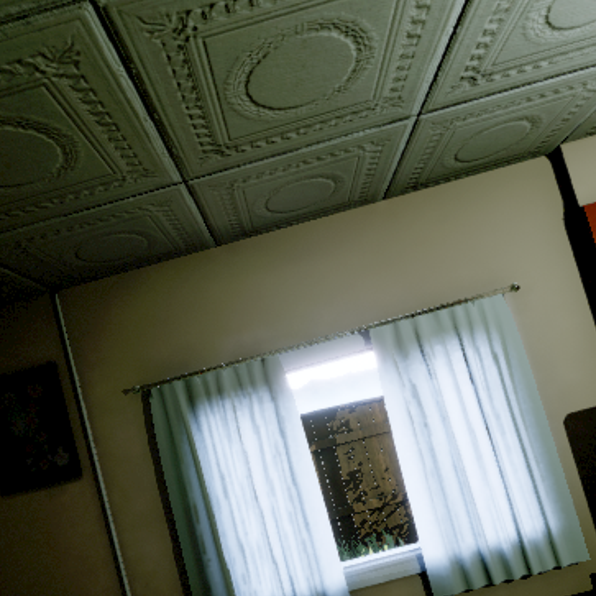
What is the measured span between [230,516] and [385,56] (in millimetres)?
2294

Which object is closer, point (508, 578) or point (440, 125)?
point (440, 125)

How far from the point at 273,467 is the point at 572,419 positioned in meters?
1.70

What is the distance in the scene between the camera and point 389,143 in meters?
2.50

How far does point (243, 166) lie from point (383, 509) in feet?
21.1

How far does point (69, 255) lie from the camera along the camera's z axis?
8.70ft

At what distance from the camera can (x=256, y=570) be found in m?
2.72

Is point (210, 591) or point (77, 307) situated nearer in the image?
point (210, 591)

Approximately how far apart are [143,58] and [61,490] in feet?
7.91

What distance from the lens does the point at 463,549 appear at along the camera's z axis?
2.75 metres

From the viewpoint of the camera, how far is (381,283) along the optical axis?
3.12 m

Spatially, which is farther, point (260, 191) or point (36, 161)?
point (260, 191)

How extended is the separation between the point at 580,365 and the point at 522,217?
35.6 inches

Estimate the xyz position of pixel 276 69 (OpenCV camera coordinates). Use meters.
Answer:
(-0.07, -0.69, 1.75)

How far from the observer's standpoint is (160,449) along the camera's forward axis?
2.86 metres

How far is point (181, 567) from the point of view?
9.13ft

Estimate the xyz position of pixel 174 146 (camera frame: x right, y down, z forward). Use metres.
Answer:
(-0.45, -0.53, 1.99)

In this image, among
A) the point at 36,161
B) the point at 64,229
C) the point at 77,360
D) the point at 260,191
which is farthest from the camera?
the point at 77,360

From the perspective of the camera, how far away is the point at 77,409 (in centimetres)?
296

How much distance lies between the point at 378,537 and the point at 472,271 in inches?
218

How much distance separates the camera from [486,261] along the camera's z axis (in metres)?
3.14

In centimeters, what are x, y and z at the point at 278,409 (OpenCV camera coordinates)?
(-11, 64, 290)

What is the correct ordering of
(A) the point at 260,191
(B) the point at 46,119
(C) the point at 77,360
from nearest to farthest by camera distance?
(B) the point at 46,119 → (A) the point at 260,191 → (C) the point at 77,360
